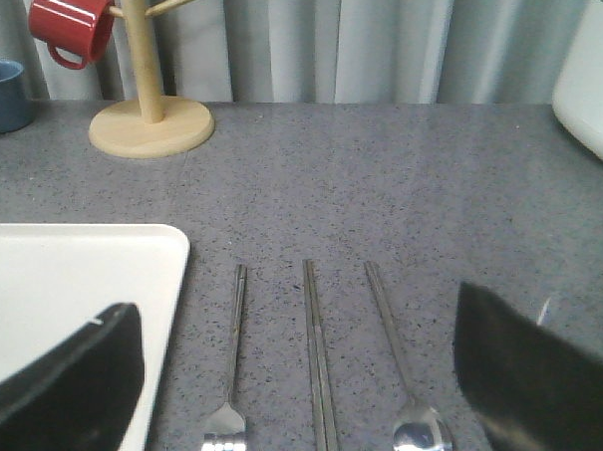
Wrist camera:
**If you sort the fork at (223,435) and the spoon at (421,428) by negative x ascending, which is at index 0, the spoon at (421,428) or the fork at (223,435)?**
the spoon

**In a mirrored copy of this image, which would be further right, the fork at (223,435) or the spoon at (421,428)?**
the fork

